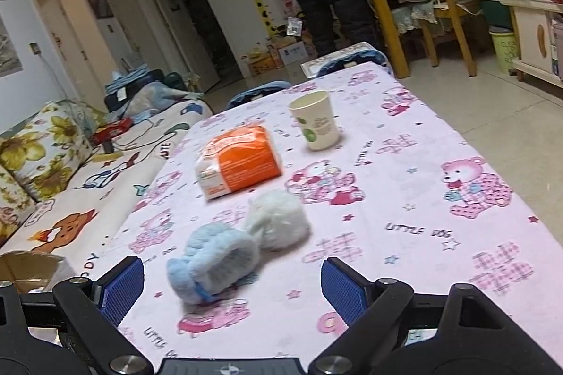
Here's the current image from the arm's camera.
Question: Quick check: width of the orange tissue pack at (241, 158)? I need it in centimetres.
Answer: 11.5 centimetres

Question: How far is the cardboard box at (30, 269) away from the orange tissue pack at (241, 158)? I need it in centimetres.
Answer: 30.5 centimetres

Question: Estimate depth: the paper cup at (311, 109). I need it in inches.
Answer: 18.7 inches

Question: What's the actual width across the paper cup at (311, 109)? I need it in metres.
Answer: 0.053 metres

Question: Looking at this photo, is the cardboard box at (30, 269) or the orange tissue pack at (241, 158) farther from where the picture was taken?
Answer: the orange tissue pack

